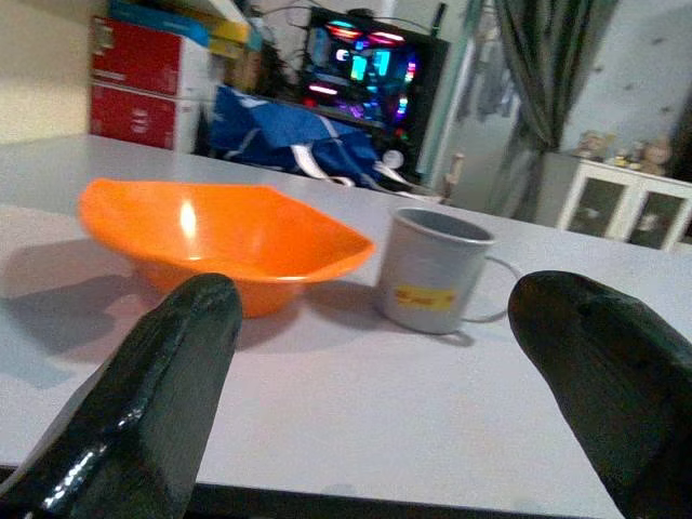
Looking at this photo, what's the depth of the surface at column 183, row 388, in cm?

The surface at column 183, row 388 appears at a camera distance of 6.9 centimeters.

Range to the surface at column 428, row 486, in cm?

The surface at column 428, row 486 lies at roughly 19.2 centimeters from the camera.

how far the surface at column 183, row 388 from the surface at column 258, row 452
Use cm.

A straight line from the surface at column 183, row 388 to the surface at column 258, row 452 would be 13.8 centimeters long.

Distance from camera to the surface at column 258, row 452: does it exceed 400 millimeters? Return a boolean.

False

